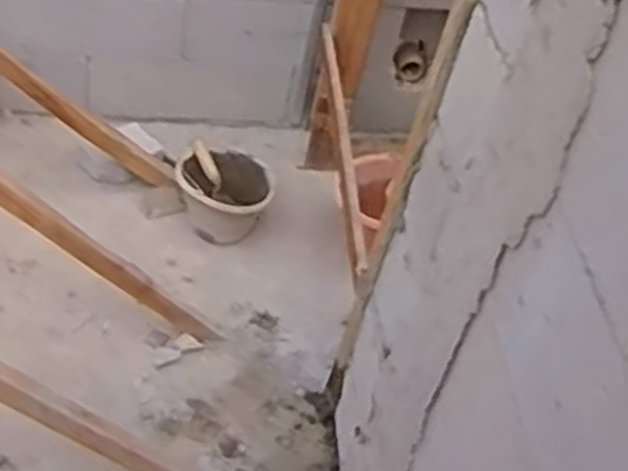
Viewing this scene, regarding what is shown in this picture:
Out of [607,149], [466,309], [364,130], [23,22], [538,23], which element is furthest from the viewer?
[364,130]

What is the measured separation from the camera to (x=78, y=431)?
1.442 meters

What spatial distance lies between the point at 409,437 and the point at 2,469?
2.787 ft

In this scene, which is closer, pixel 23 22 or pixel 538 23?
pixel 538 23

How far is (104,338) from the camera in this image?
1.909 meters

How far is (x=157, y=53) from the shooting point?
7.615ft

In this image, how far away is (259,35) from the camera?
233.3 centimetres

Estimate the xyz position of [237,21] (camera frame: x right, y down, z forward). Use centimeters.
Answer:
(-21.1, -58.3, 229.4)

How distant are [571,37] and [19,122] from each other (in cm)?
176.3

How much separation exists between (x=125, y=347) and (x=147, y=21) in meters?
0.914

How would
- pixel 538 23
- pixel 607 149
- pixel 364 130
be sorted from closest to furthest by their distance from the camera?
pixel 607 149 → pixel 538 23 → pixel 364 130

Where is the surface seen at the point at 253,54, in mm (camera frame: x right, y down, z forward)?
(-175, -508, 2367)

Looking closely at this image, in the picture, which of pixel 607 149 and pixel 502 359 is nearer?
pixel 607 149

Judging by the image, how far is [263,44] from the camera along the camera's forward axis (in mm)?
2349

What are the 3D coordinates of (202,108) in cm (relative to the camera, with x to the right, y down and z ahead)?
(-33.1, -37.7, 246.8)

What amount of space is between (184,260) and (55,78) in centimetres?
66.7

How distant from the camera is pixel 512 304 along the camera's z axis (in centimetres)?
98.9

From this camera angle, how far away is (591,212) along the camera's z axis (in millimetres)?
857

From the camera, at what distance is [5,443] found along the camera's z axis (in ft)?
5.390

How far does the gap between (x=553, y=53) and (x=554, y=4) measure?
1.94 inches

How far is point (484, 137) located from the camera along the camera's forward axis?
3.484 ft

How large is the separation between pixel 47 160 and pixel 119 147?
0.838 ft

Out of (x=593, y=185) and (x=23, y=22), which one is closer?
(x=593, y=185)
